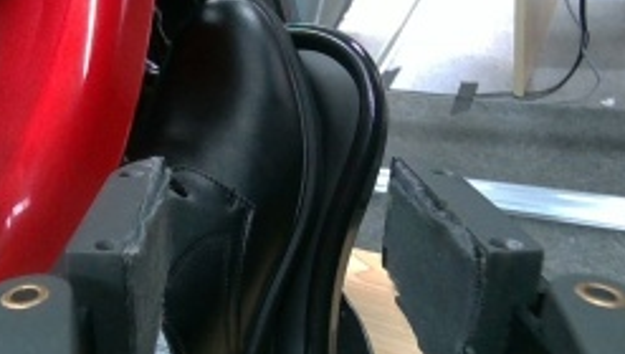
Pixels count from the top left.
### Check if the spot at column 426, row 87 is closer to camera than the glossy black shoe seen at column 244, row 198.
Nope

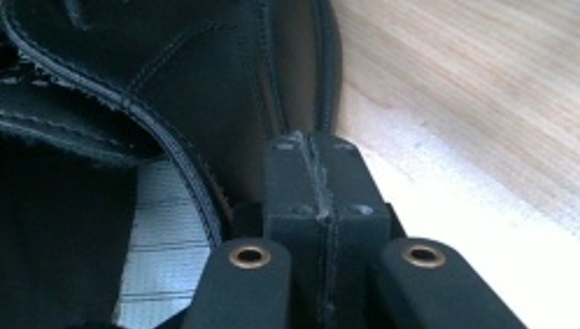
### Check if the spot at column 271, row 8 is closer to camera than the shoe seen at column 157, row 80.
Nope

